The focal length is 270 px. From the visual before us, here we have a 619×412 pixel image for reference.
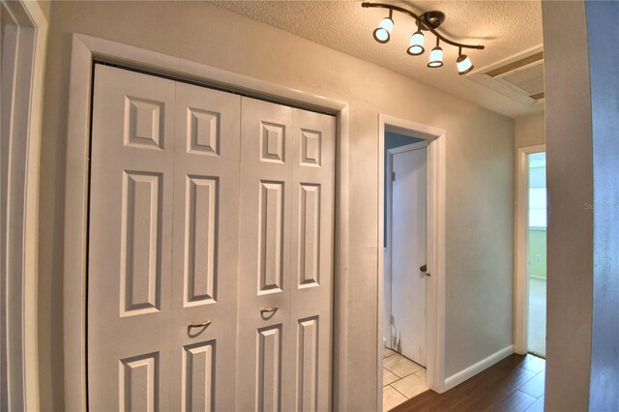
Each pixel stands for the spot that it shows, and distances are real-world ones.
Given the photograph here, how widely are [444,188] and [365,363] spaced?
141 centimetres

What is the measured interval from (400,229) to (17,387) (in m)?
2.60

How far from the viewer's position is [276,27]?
4.66 ft

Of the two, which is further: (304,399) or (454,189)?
(454,189)

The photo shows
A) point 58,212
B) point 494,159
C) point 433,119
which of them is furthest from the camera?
point 494,159

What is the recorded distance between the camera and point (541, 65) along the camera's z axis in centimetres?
176

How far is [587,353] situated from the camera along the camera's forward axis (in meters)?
0.34

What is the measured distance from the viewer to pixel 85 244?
3.44 ft

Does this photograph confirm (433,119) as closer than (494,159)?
Yes

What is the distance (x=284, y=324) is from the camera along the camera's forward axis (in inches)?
57.5

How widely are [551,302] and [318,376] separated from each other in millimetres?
1483

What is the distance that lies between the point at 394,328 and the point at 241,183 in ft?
7.60

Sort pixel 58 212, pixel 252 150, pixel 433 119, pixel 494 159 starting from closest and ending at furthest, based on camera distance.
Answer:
pixel 58 212
pixel 252 150
pixel 433 119
pixel 494 159

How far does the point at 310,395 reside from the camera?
1.53 meters

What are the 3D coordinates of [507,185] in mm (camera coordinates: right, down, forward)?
(1987, -209, 2699)

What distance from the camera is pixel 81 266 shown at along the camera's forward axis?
103 cm

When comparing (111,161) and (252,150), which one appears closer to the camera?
(111,161)

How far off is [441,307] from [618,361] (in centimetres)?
191

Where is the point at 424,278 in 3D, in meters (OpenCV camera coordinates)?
(1.03, 0.65, 2.42)

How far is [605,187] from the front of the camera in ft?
1.15

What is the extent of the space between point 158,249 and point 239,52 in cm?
102

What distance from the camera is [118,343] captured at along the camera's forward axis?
1102mm

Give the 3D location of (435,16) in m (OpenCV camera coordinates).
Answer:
(0.61, -0.91, 1.30)
